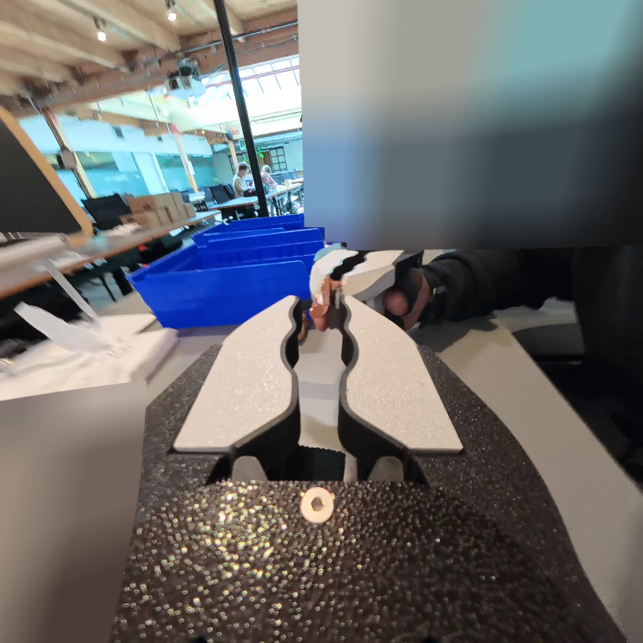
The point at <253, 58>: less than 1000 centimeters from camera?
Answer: yes
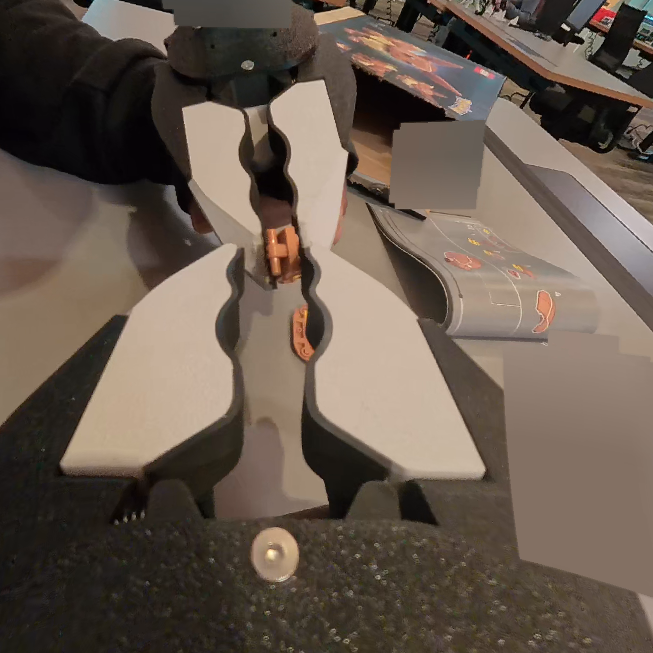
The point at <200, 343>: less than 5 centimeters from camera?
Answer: no
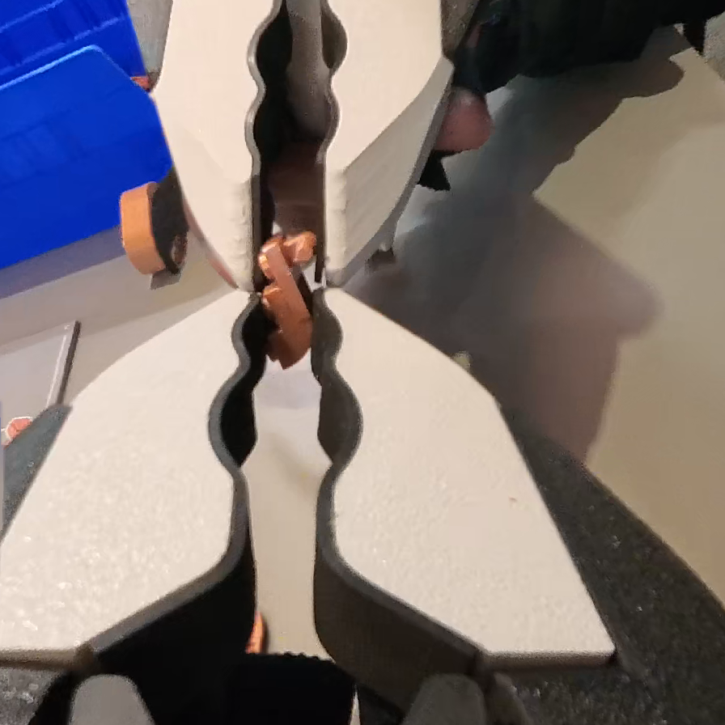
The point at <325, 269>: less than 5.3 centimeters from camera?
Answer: no
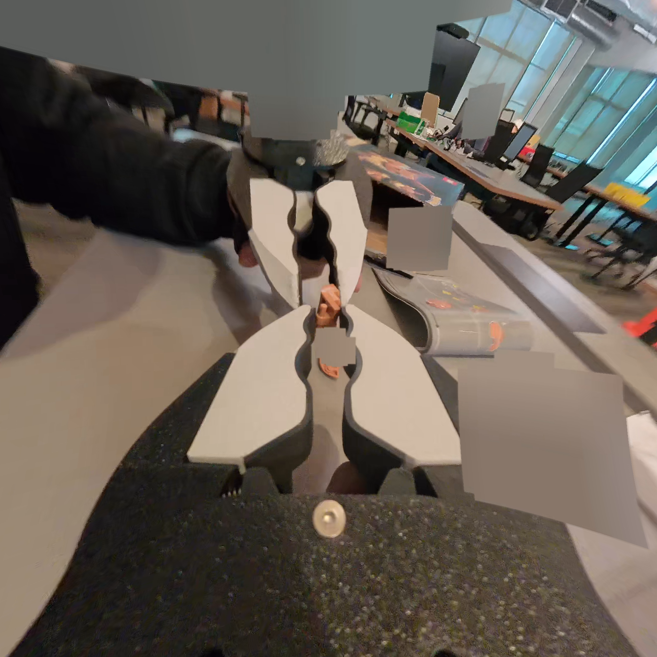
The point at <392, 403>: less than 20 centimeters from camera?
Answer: yes
